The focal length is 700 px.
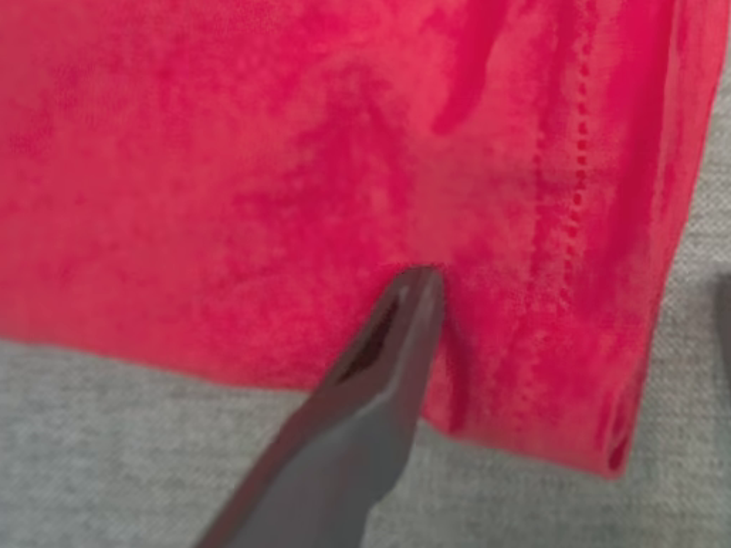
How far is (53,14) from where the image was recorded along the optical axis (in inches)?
4.38

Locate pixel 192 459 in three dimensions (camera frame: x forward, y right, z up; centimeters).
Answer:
(11.4, -2.4, -2.7)

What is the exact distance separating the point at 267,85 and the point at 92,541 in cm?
7.3

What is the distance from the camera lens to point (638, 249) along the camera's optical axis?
89 mm

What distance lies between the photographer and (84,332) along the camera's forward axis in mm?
117

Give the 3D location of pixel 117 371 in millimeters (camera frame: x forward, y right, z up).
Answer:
(116, -35, -14)

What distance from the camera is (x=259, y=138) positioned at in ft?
0.346

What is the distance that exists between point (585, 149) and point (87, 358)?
0.079 m

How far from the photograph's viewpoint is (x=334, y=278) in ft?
0.347

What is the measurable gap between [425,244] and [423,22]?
0.103 ft

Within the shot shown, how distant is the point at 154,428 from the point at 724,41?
9.9 centimetres

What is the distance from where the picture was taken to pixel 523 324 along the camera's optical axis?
98 millimetres

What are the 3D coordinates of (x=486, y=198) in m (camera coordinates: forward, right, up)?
(0.096, 0.017, 0.011)

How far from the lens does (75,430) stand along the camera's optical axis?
0.119m

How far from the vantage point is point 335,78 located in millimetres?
100

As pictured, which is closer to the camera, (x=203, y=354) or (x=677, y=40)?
(x=677, y=40)

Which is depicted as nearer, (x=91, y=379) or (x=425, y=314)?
(x=425, y=314)

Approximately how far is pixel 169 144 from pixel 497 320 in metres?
0.053

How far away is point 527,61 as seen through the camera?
0.299 feet

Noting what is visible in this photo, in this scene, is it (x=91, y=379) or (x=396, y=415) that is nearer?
(x=396, y=415)
